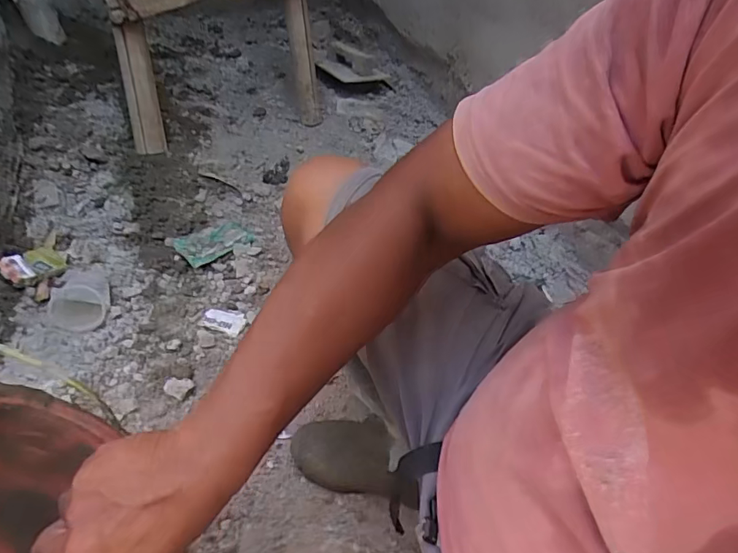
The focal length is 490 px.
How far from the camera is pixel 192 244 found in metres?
1.106

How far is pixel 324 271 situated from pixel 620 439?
0.669ft

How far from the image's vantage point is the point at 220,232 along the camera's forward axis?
3.760ft

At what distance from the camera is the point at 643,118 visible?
9.04 inches

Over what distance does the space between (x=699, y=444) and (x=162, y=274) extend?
1023 mm

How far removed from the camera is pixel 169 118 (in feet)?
4.971

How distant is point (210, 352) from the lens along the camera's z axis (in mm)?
910

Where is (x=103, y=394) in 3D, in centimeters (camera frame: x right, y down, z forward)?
(-45.2, 20.2, 85.4)

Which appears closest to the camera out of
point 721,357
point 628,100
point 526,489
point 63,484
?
point 721,357

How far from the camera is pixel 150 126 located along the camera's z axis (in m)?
1.371

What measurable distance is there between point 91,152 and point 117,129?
12.2 centimetres

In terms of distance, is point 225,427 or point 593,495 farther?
point 225,427

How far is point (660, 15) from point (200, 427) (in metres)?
0.341

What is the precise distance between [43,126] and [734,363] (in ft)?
5.932

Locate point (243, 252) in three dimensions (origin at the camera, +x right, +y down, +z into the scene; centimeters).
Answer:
(-27.6, -5.4, 109.4)

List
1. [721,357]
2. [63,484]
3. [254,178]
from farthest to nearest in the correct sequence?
[254,178], [63,484], [721,357]

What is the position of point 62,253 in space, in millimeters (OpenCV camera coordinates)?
(-675, -51, 1111)

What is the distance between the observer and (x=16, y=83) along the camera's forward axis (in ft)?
5.233

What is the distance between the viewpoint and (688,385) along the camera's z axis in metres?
0.210

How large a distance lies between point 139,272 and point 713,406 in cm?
106.8

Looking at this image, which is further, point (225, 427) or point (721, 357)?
point (225, 427)

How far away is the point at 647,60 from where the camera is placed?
0.734ft

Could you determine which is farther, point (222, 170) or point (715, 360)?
point (222, 170)
